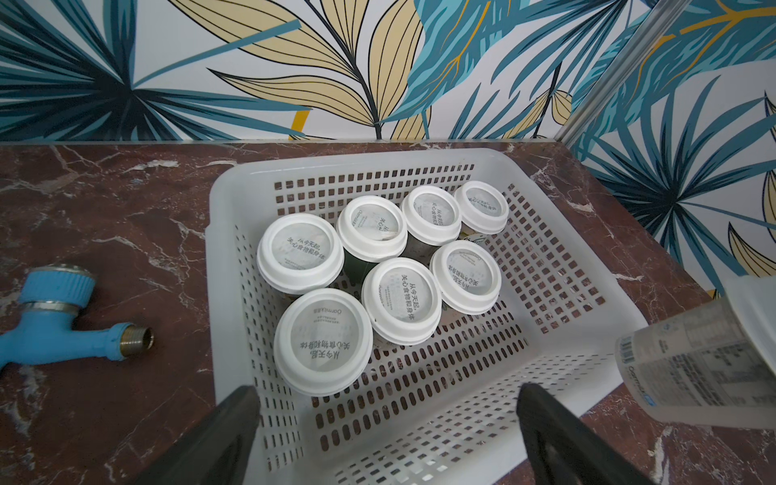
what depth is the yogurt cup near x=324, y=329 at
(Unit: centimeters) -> I'd say 20.7cm.
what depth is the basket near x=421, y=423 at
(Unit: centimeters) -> I'd say 24.7cm.
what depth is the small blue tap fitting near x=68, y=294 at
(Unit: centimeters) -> I'd say 22.0cm.
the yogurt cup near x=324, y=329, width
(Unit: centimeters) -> I'd estimate 6.9cm.
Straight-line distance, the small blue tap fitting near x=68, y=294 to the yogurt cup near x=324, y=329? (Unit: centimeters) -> About 21.3cm apart.
